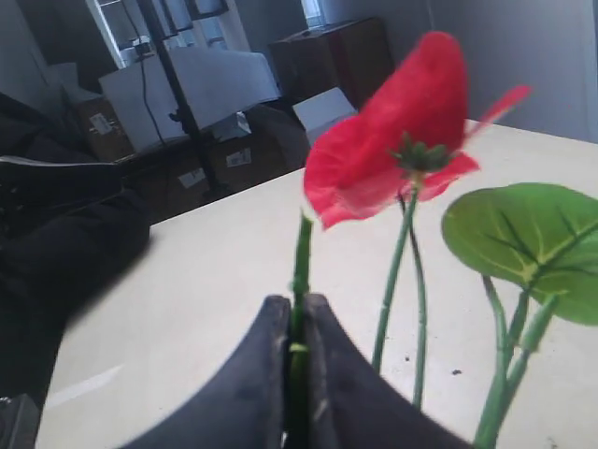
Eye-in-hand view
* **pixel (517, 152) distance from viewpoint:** 0.643 m
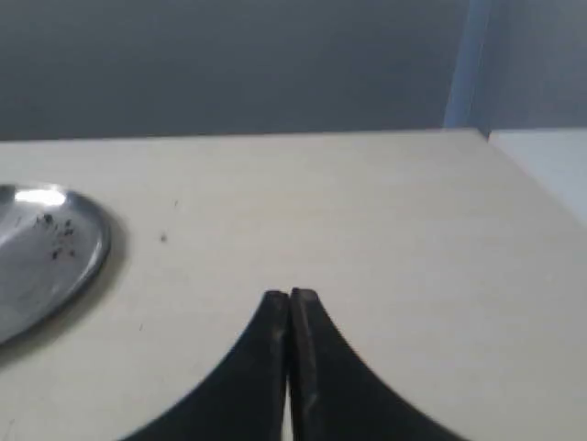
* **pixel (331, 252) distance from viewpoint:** 0.433 m
